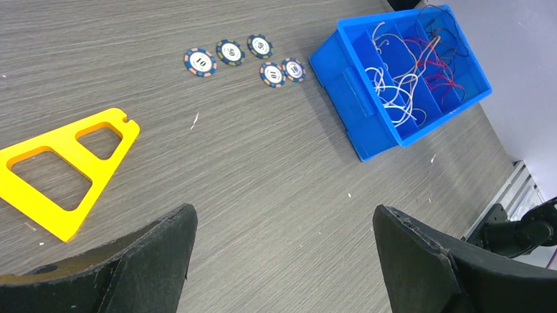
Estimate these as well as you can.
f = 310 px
Q1. On which side, left or right, of the fingers is the blue plastic bin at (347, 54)?
A1. Right

Q2. Fingertips to the yellow triangle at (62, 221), what's the distance?
A2. 0.234 meters

